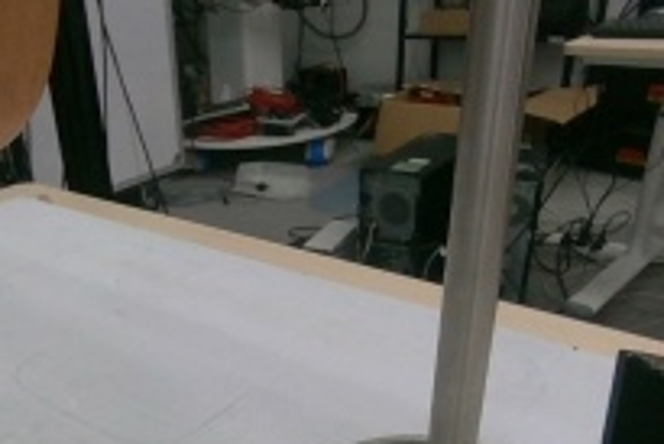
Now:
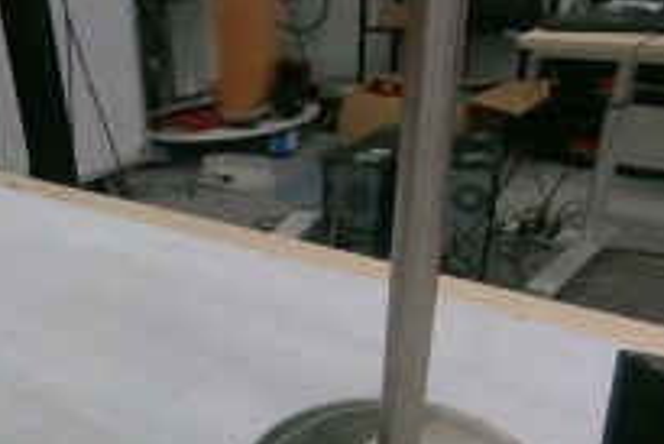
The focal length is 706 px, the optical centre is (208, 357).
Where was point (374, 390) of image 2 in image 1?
[418, 427]
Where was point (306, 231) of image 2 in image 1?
[341, 242]
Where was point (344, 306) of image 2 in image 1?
[385, 332]
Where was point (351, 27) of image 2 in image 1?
[390, 34]
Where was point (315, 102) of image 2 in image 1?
[353, 109]
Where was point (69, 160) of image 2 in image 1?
[103, 167]
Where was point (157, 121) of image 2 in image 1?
[192, 129]
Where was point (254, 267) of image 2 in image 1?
[289, 288]
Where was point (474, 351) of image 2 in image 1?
[525, 386]
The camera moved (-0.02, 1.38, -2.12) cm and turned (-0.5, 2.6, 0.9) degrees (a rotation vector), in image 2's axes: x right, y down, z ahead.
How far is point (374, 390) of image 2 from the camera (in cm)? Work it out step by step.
In image 1: (418, 427)
Lens distortion: small
Corrected for the turn = (418, 427) rotated by (0.5, -2.6, -0.9) degrees = (384, 417)
Parallax in y = 417 - 390 = 27 px
Pixels from centre = 417 - 357 = 60 px
Depth = (focal length · move down - pixels from centre · move ahead) / parallax = (706 · 1.38 - 60 · (-2.12)) / 27 = (974.28 - (-127.2)) / 27 = 1101.48 / 27 = 40.8 cm
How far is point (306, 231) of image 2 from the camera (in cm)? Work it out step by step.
In image 1: (341, 242)
Lens distortion: small
Corrected for the turn = (341, 242) rotated by (0.5, -2.6, -0.9) degrees = (306, 235)
Parallax in y = 235 - 231 = 4 px, too small to triangulate
Depth ≈ 192.4 cm
